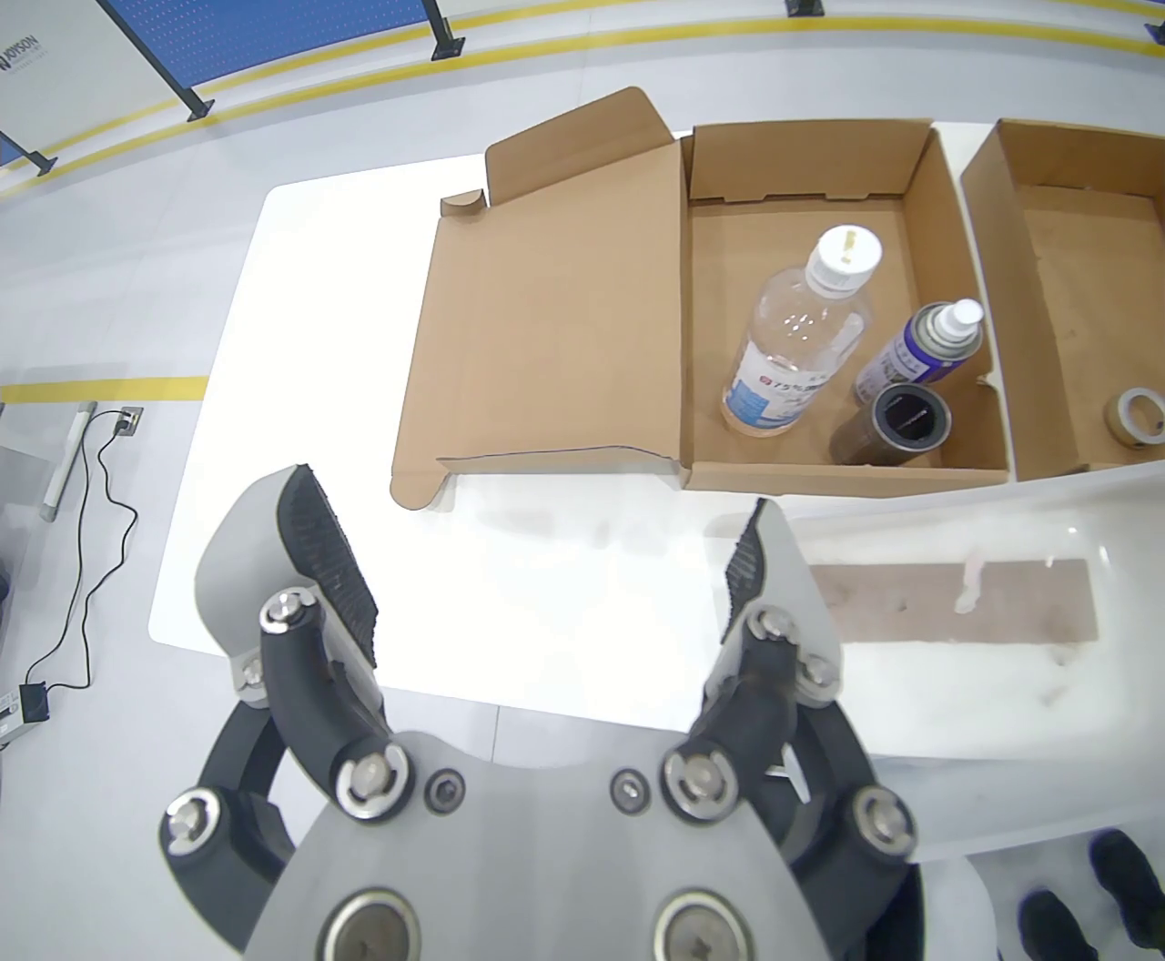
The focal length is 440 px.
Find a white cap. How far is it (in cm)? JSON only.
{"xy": [847, 251], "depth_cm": 20.2}
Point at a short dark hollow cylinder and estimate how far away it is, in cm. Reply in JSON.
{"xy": [904, 421], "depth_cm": 29.7}
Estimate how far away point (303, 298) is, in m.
0.512
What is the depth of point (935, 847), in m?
0.281
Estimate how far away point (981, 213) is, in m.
0.355
